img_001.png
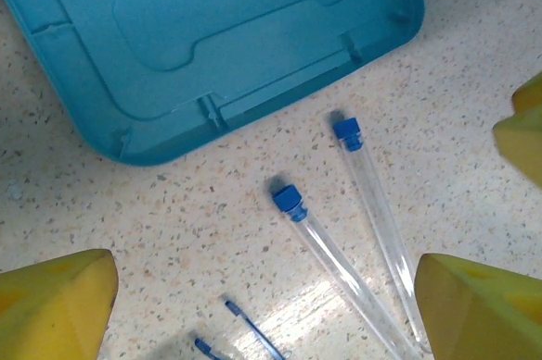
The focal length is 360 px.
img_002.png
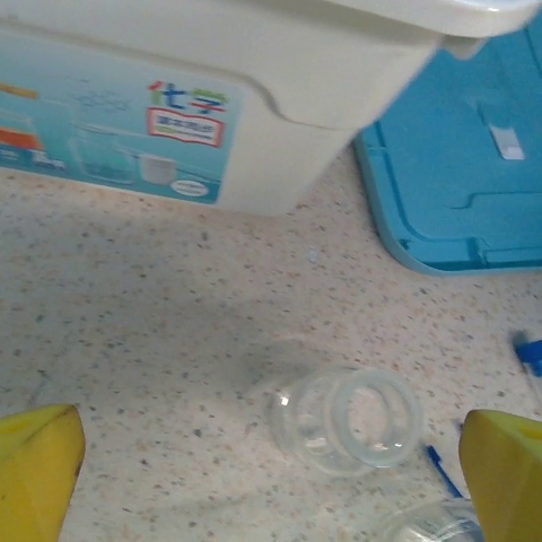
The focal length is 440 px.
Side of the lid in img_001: left.
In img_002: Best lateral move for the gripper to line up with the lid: right.
